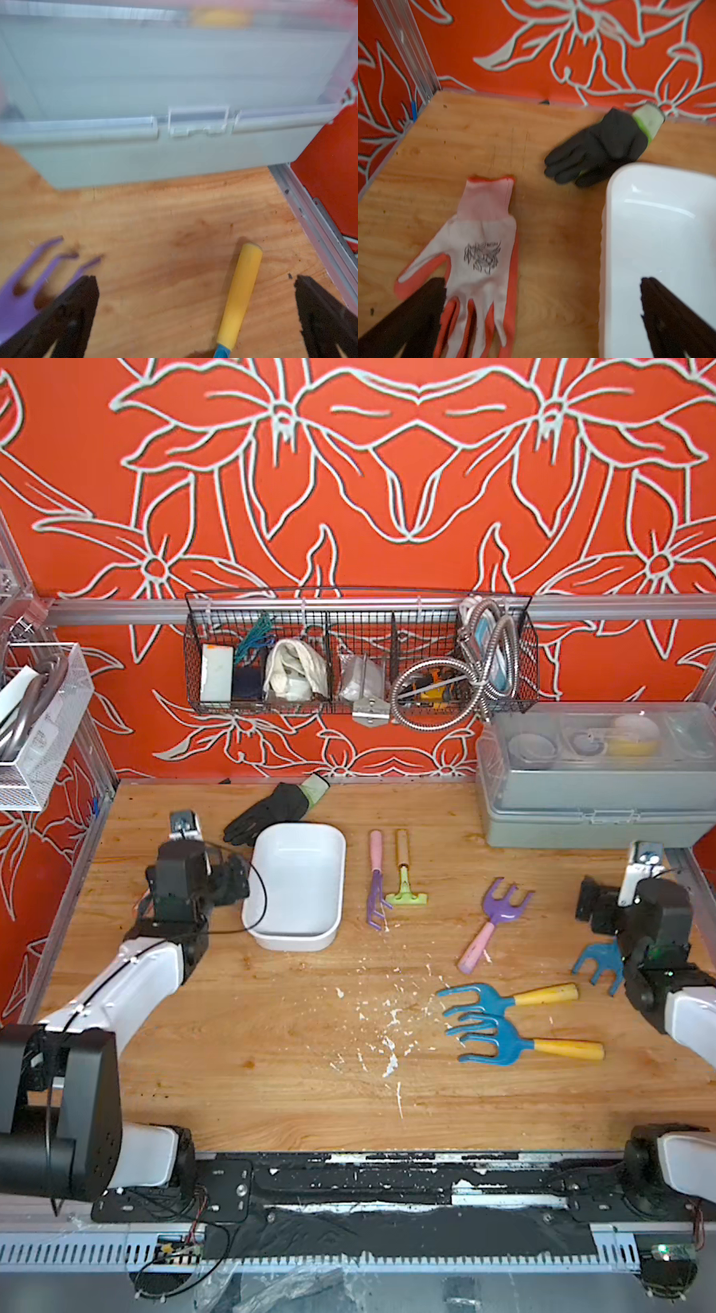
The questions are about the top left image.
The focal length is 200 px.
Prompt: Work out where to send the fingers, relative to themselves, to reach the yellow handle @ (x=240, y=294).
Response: 4.3 centimeters to the right; 11.7 centimeters down; 7.8 centimeters forward

